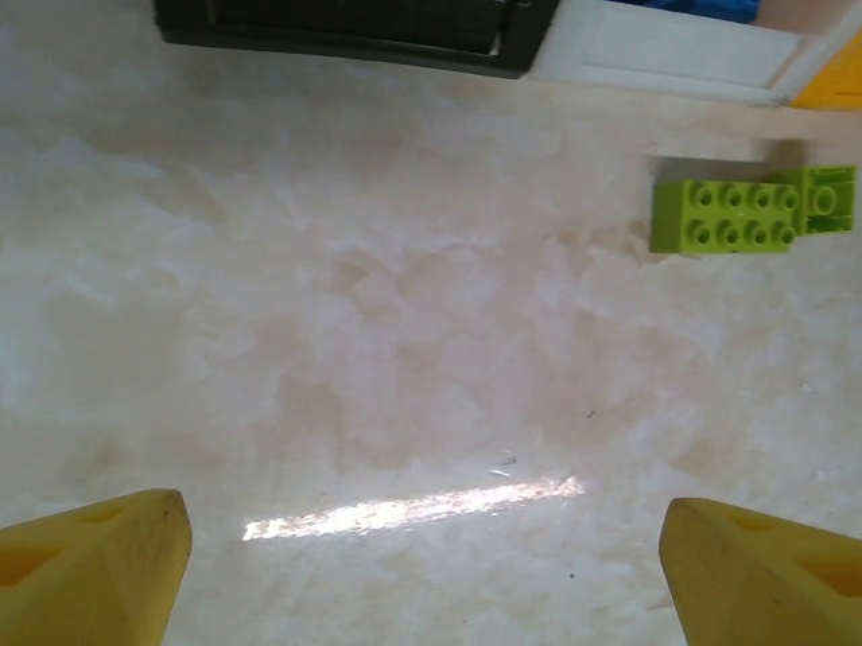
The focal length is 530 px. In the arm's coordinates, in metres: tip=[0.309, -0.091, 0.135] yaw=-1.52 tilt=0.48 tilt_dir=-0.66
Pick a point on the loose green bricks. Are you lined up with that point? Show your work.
Loose green bricks: at (734, 216)
Going straight down, the gripper lands at: (324, 385)
Offset right in the image: about 0.178 m
Offset up in the image: about 0.071 m
Image right, in the arm's axes = (cos(yaw), sin(yaw)) = (cos(-1.52), sin(-1.52)) = (0.051, -0.999)
Image up, in the arm's axes = (-sin(yaw), cos(yaw)) = (0.999, 0.051)
Move = offset right * image right + offset up * image up = 0.178 * (0.051, -0.999) + 0.071 * (0.999, 0.051) = (0.080, -0.174) m
Goal = tip + move = (0.309, -0.091) + (0.080, -0.174) = (0.389, -0.265) m
Length of the move = sqrt(0.080^2 + (-0.174)^2) = 0.192 m
Lined up (within 0.02 m)? 0.192 >= 0.02, so no
